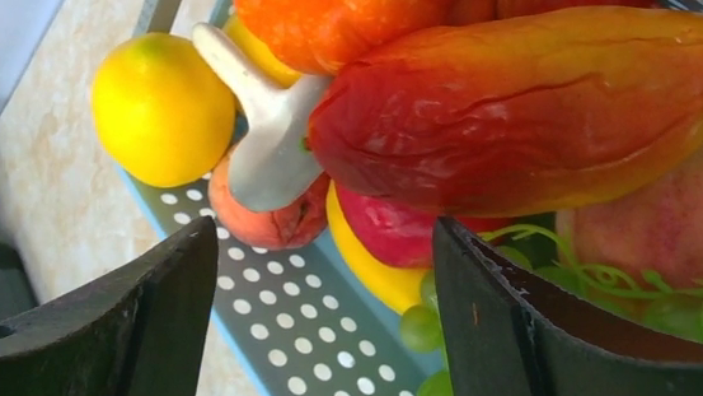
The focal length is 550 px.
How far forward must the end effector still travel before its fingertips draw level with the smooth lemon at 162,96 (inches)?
3.7 inches

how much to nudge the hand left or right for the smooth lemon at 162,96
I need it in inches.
2.9 inches left

